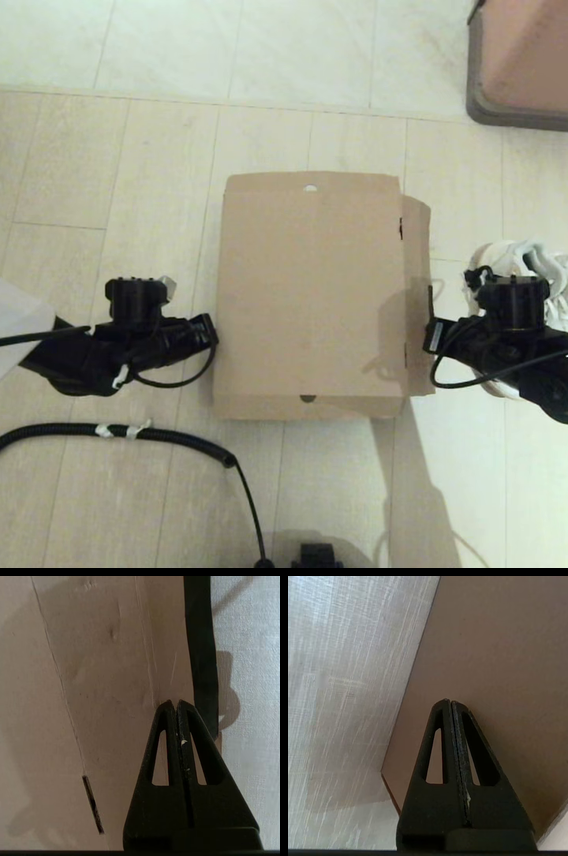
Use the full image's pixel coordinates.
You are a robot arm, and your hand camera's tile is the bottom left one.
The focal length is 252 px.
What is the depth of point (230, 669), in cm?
21.1
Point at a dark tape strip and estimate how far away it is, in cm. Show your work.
Position in the image: (201, 654)
Endpoints: (190, 658), (216, 656)
Size in the image = sqrt((216 - 190)**2 + (658 - 656)**2) = 26 px
True size ~ 2.2 cm
Depth = focal length * true size / size in the image = 252 * 2.2 / 26 = 21.3 cm
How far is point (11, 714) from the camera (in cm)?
24.8
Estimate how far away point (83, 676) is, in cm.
21.8
